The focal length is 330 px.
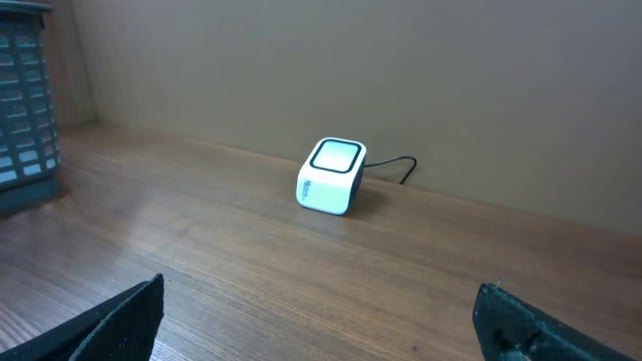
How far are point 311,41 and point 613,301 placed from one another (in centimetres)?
58.2

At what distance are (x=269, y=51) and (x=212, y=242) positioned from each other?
1.326 ft

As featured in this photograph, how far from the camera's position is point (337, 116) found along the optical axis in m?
0.641

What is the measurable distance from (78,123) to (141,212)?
1.989ft

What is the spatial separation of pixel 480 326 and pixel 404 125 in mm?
533

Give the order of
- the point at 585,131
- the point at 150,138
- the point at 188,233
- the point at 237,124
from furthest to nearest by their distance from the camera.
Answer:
1. the point at 150,138
2. the point at 237,124
3. the point at 585,131
4. the point at 188,233

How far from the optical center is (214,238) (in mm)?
443

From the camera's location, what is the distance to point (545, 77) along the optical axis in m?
0.480

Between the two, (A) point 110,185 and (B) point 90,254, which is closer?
(B) point 90,254

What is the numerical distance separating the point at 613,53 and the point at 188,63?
77.1 centimetres

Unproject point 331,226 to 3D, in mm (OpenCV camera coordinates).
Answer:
(20, 69, 484)

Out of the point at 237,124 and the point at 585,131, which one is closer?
the point at 585,131

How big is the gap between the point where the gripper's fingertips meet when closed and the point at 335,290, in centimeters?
28.5

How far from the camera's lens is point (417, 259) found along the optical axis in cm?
42.4

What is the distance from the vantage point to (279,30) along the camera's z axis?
2.054ft

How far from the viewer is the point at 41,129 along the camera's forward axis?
48.6 cm

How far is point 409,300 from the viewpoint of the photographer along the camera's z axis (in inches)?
14.00

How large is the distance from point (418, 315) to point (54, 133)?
23.14 inches

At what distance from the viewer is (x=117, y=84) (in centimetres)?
86.4

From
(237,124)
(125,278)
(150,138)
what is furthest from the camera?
(150,138)

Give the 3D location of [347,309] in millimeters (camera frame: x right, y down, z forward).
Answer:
(31, 136, 340)

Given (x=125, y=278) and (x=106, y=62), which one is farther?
(x=106, y=62)

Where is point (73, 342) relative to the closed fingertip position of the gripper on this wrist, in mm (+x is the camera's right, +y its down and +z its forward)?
(-47, -3, -32)

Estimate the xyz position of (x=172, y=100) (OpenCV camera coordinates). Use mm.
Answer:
(-363, -196, 805)

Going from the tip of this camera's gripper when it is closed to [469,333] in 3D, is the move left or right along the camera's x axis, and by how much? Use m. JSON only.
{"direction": "right", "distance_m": 0.150}

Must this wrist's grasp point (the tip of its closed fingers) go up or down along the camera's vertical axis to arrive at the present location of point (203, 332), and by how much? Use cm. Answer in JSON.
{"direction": "down", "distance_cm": 10.9}

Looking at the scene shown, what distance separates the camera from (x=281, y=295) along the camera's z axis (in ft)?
1.160
